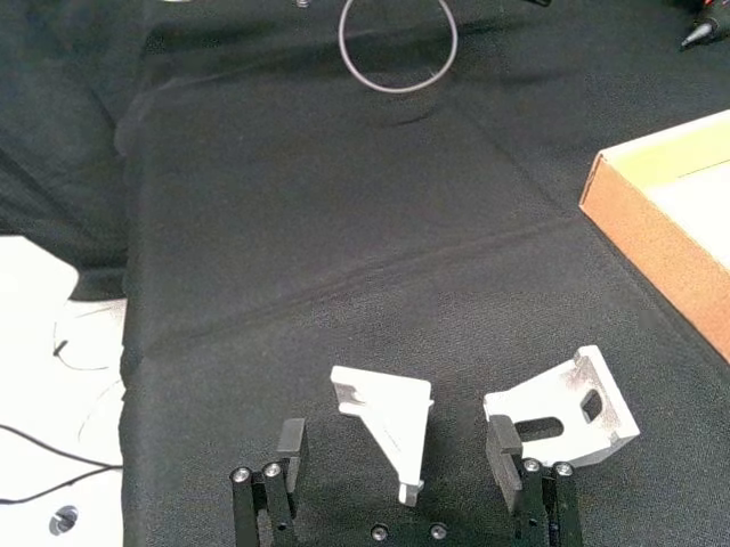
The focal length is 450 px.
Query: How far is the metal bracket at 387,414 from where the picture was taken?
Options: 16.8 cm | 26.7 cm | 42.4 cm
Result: 16.8 cm
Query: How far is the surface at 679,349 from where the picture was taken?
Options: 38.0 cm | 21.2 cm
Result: 21.2 cm
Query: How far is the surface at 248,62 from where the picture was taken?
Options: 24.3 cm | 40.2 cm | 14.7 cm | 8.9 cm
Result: 40.2 cm
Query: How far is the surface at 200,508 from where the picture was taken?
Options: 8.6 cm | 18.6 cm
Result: 18.6 cm
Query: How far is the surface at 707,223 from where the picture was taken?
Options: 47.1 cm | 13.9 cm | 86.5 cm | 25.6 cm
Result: 25.6 cm
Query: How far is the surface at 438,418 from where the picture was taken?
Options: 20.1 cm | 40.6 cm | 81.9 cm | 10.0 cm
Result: 20.1 cm
